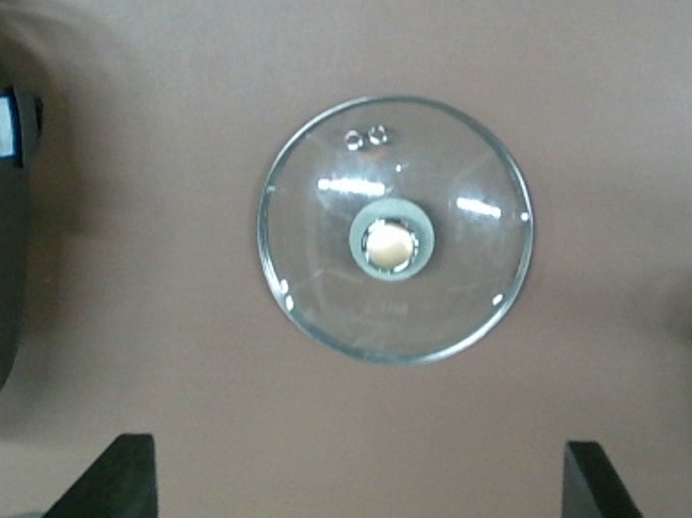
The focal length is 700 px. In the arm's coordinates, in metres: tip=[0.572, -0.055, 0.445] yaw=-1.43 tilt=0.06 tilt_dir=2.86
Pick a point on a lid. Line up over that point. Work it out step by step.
Lid: at (396, 217)
Spot straight below the gripper: (403, 225)
Offset right in the picture ≈ -0.006 m
Offset up in the picture ≈ 0.006 m
Picture right, in the arm's axes = (cos(yaw), sin(yaw)) = (cos(-1.43), sin(-1.43)) = (0.140, -0.990)
Picture up, in the arm's axes = (-sin(yaw), cos(yaw)) = (0.990, 0.140)
Move = offset right * picture right + offset up * picture up = -0.006 * (0.140, -0.990) + 0.006 * (0.990, 0.140) = (0.005, 0.007) m
New position = tip + move = (0.572, -0.055) + (0.005, 0.007) = (0.577, -0.048) m
Distance to move = sqrt(0.005^2 + 0.007^2) = 0.009 m
Lined up before moving (within 0.02 m)? 0.009 < 0.02, so yes
